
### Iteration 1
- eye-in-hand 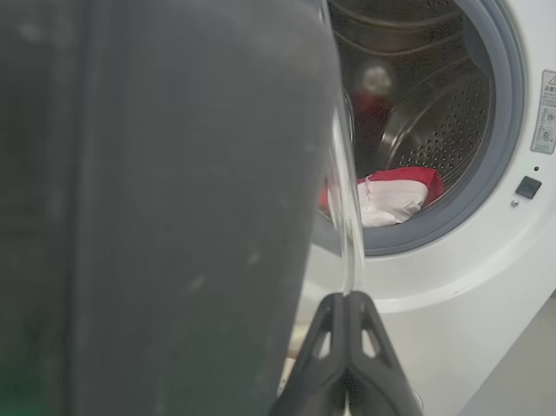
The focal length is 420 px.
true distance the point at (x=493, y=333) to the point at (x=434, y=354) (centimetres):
8.0
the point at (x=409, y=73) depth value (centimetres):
65.4
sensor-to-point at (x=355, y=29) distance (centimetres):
64.3
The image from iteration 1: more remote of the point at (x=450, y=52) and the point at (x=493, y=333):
point at (x=450, y=52)
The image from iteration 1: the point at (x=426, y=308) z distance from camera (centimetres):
47.2

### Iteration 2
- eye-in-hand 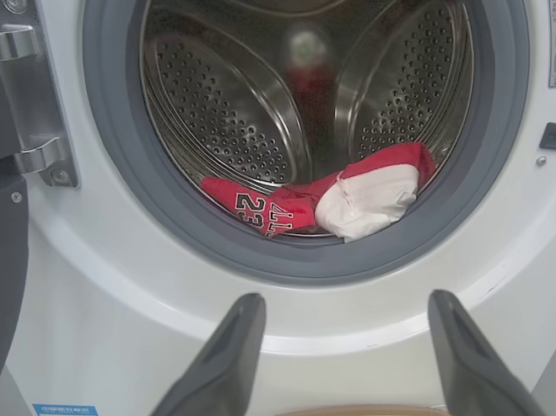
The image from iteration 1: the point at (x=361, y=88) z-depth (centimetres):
68.6
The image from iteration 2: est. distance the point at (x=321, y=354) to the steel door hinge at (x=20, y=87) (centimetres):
32.5
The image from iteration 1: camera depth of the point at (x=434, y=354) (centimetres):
49.8
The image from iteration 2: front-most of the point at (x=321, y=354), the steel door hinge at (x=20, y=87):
steel door hinge at (x=20, y=87)
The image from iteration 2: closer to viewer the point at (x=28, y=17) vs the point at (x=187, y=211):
point at (x=28, y=17)
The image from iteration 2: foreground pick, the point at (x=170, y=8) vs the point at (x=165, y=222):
point at (x=165, y=222)
